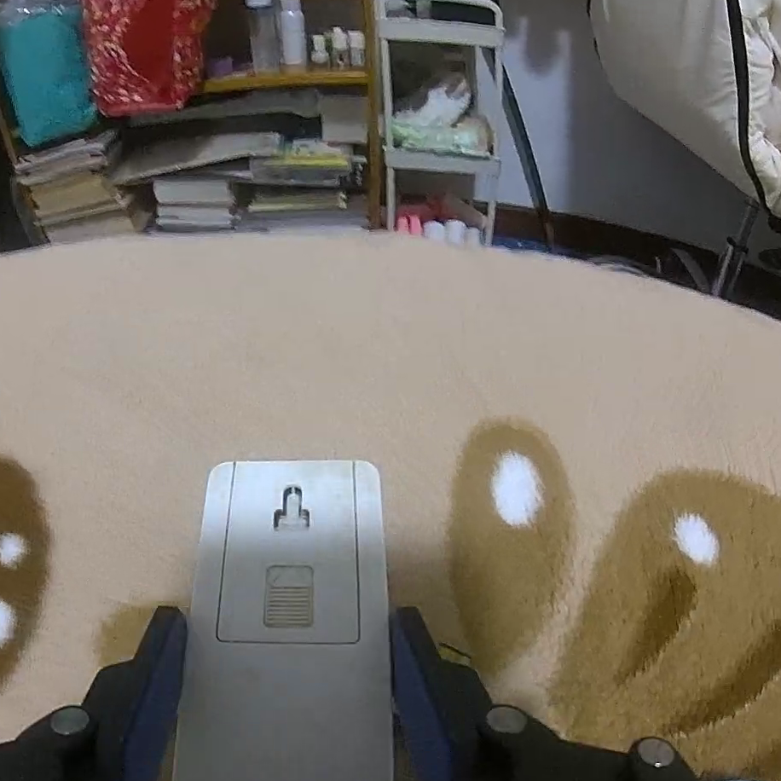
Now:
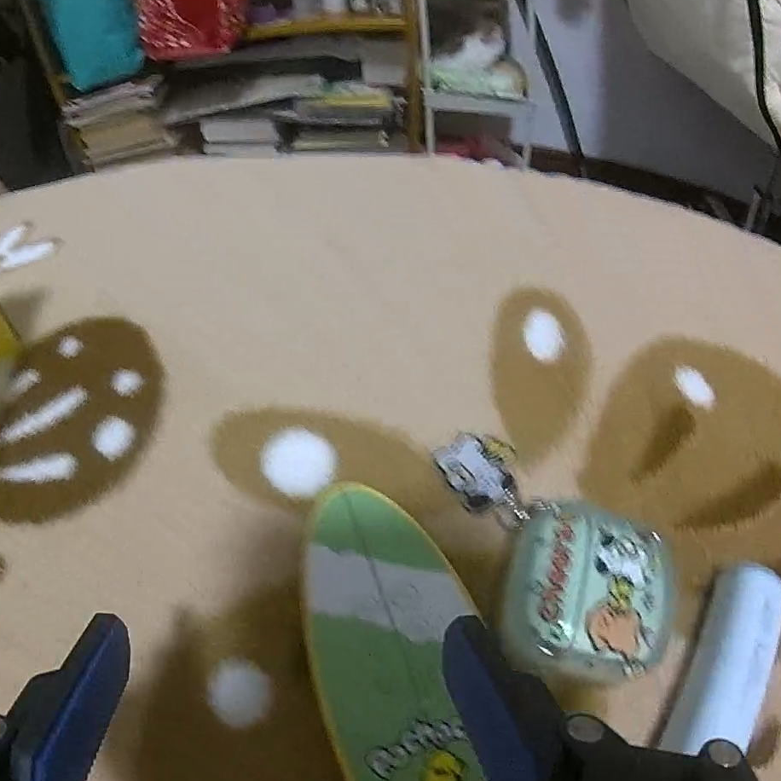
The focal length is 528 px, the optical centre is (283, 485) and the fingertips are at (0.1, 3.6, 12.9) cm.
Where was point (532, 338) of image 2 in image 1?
[501, 492]
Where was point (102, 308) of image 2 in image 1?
out of view
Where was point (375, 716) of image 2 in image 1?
out of view
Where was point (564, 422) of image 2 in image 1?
[535, 611]
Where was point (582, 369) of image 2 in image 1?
[562, 533]
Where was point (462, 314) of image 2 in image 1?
[416, 460]
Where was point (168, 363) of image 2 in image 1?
[57, 527]
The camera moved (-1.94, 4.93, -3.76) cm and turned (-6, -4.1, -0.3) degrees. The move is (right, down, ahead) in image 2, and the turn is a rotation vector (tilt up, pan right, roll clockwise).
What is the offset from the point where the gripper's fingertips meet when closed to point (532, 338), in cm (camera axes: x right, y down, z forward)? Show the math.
Match in image 1: (501, 492)
Lens distortion: too large to triangulate
Estimated depth ≈ 20.5 cm
Right of the camera ≈ 10.8 cm
Down from the camera ≈ -6.4 cm
Offset = (right, down, depth) - fingertips = (10.8, -6.4, 20.5) - (0.1, 3.6, 12.9) = (10.7, -10.0, 7.6) cm
Is that point where the fingertips would close? no
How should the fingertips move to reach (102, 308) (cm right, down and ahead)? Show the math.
Match in image 1: out of view, so can't triangulate
Estimated depth ≈ 25.1 cm
Right of the camera ≈ -9.4 cm
Down from the camera ≈ -9.2 cm
Offset = (right, down, depth) - fingertips = (-9.4, -9.2, 25.1) - (0.1, 3.6, 12.9) = (-9.5, -12.8, 12.2) cm
Is that point where the fingertips would close? no
